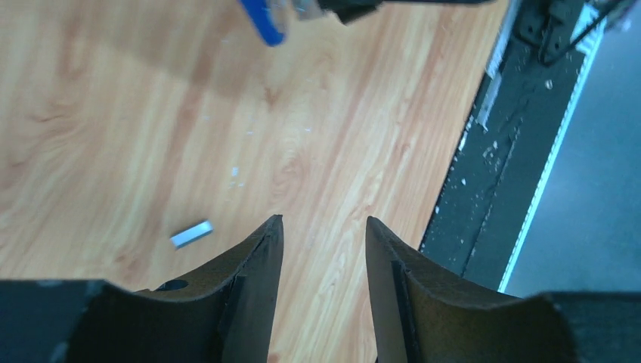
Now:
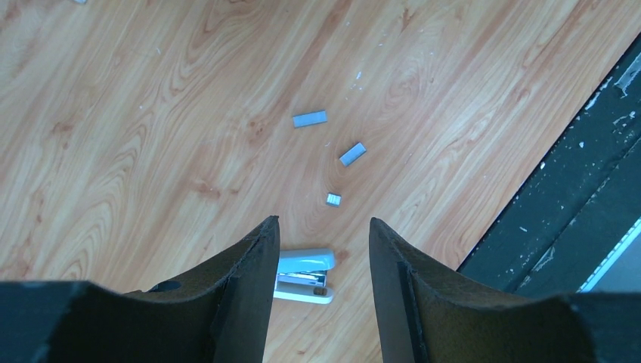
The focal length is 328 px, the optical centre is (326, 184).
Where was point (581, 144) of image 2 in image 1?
[463, 181]
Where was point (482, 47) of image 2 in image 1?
[355, 112]
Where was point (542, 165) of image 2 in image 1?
[437, 210]
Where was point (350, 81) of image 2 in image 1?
[226, 179]
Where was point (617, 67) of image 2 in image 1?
[474, 107]
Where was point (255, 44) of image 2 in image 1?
[95, 166]
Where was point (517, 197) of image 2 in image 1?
[423, 245]
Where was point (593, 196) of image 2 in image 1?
[483, 224]
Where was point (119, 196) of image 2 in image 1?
out of view
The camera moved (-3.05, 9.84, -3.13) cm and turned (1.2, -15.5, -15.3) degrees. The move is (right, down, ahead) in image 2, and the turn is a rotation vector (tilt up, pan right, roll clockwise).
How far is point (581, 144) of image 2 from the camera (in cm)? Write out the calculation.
In image 1: (463, 181)
Lens distortion: small
Corrected for the turn = (463, 181) rotated by (-1.2, 15.5, 15.3) degrees = (577, 244)
Disparity in y = 244 - 144 = 100 px
Pixels from centre = 244 - 184 = 60 px
Depth = (focal length * move down - pixels from centre * move ahead) / disparity = (328 * 9.84 - 60 * (-3.13)) / 100 = (3227.52 - (-187.8)) / 100 = 3415.32 / 100 = 34.2 cm
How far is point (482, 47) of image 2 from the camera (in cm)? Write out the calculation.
In image 1: (355, 112)
Lens distortion: small
Corrected for the turn = (355, 112) rotated by (-1.2, 15.5, 15.3) degrees = (466, 137)
Disparity in y = 137 - 47 = 90 px
Pixels from centre = 137 - 184 = -47 px
Depth = (focal length * move down - pixels from centre * move ahead) / disparity = (328 * 9.84 - (-47) * (-3.13)) / 90 = (3227.52 - 147.11) / 90 = 3080.41 / 90 = 34.2 cm
